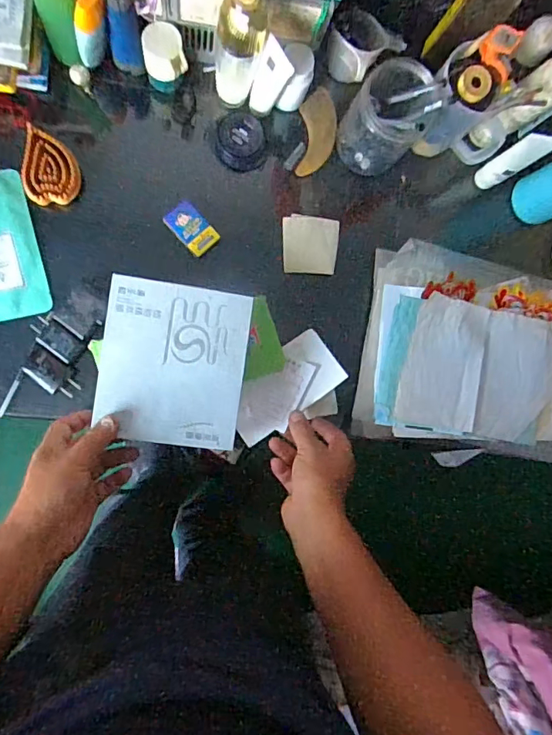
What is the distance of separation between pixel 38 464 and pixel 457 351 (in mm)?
458

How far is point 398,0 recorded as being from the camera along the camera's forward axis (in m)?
0.613

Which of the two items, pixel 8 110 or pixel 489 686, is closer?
pixel 8 110

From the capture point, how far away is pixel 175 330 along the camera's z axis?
1.657 ft

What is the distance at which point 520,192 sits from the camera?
63.9 cm

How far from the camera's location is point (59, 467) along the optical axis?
1.475 feet

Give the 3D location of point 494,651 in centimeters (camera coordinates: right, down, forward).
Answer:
(42.0, 54.6, 93.6)

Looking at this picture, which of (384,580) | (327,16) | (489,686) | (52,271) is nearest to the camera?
(384,580)

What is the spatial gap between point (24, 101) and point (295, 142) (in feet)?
1.026

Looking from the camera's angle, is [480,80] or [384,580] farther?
[480,80]

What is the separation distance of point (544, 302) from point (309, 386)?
0.316 meters

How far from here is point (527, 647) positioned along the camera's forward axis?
2.862 feet

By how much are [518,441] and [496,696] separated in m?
0.598

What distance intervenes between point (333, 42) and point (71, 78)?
1.000ft

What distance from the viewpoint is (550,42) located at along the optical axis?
1.760 feet

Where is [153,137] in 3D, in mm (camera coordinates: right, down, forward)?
(-152, -286, 606)

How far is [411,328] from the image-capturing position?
0.551 metres

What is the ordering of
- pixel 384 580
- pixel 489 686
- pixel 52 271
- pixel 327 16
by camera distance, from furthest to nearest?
pixel 489 686 → pixel 52 271 → pixel 327 16 → pixel 384 580

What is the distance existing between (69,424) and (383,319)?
1.217ft

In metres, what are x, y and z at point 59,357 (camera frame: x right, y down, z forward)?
(-0.240, -0.012, 0.541)

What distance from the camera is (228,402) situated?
0.514 meters

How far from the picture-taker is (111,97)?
57.8 centimetres
